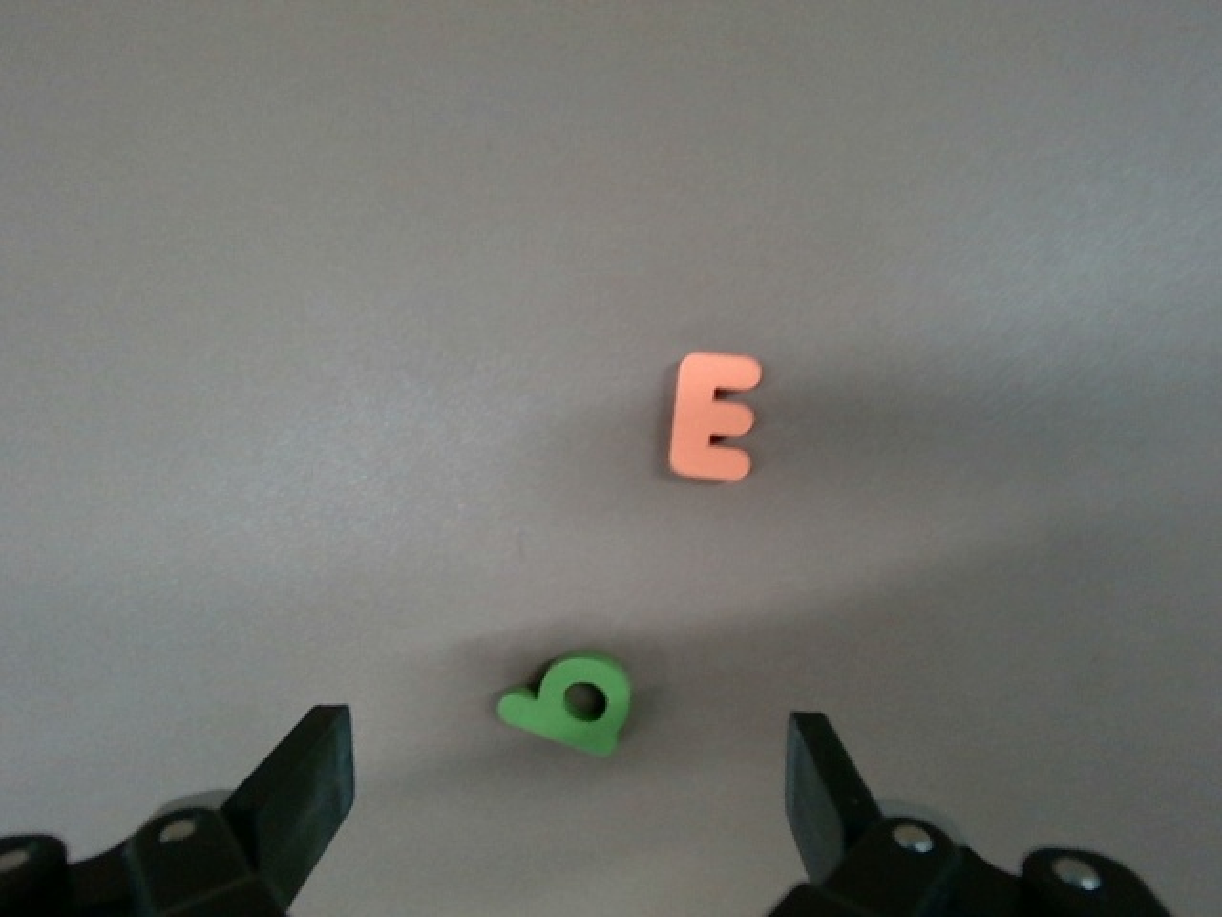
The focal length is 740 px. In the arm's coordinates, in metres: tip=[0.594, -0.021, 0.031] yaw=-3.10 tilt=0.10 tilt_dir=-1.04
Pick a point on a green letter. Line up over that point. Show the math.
Green letter: at (568, 702)
Going straight down, the gripper lands at: (585, 696)
Offset right in the image: about -0.005 m
Offset up in the image: about -0.002 m
Image right, in the arm's axes = (cos(yaw), sin(yaw)) = (cos(-3.10), sin(-3.10)) = (-0.999, -0.042)
Image up, in the arm's axes = (-sin(yaw), cos(yaw)) = (0.042, -0.999)
Move = offset right * image right + offset up * image up = -0.005 * (-0.999, -0.042) + (-0.002) * (0.042, -0.999) = (0.005, 0.002) m
Target = tip + move = (0.594, -0.021) + (0.005, 0.002) = (0.599, -0.019) m
Length of the move = sqrt(0.005^2 + 0.002^2) = 0.005 m
Already lined up (within 0.02 m)? 0.005 < 0.02, so yes
